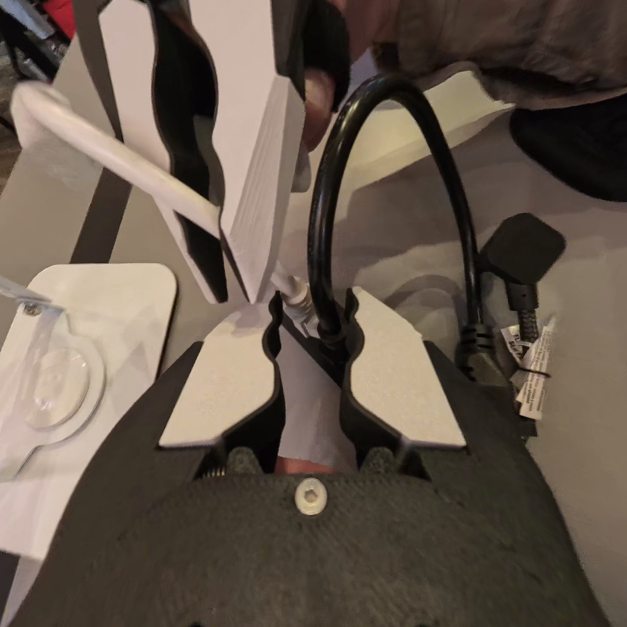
### Between the point at (506,337) and the point at (57,367), which is further from where the shot was taken?
A. the point at (506,337)
B. the point at (57,367)
B. the point at (57,367)

### distance camera the black adapter at (525,241)
A. 59.4 centimeters
B. 29.6 centimeters
C. 14.8 centimeters
C. 14.8 centimeters

### Do you think the point at (214,315) or the white plug at (298,302) is closer to the camera?
A. the point at (214,315)
B. the white plug at (298,302)
B. the white plug at (298,302)

### Along the viewing direction, how far away is the point at (261,146)?
A. 12.8 centimeters
B. 7.4 centimeters
B. 7.4 centimeters

### What's the range from the camera to the point at (538,12)?
A. 13.7 centimeters
B. 7.3 centimeters
A. 13.7 centimeters

### Who's farther from the camera here, the point at (360,312) or the point at (594,474)?
A. the point at (360,312)
B. the point at (594,474)
B. the point at (594,474)

### The black adapter at (525,241) and the white plug at (298,302): distance?
A. 13.3 centimeters
B. 7.6 centimeters
A. 13.3 centimeters

